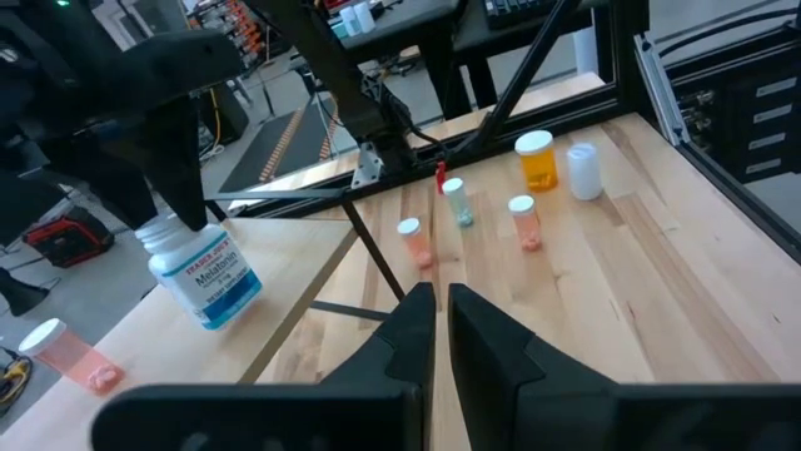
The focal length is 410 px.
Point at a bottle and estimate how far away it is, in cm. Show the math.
Pixel: (198, 264)
Edges: (162, 217), (238, 315)
Apparent size = √((238 - 162)² + (315 - 217)²) = 124 px
Actual size ≈ 8.7 cm
Depth = focal length · actual size / apparent size = 410 · 8.7 / 124 = 28.8 cm
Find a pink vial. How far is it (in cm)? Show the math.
Pixel: (51, 343)
Edges: (63, 375), (82, 340)
Apparent size = √((82 - 63)² + (375 - 340)²) = 40 px
Actual size ≈ 2.7 cm
Depth = focal length · actual size / apparent size = 410 · 2.7 / 40 = 27.7 cm
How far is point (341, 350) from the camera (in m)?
0.442
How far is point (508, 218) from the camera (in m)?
0.502
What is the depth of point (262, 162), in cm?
326.9
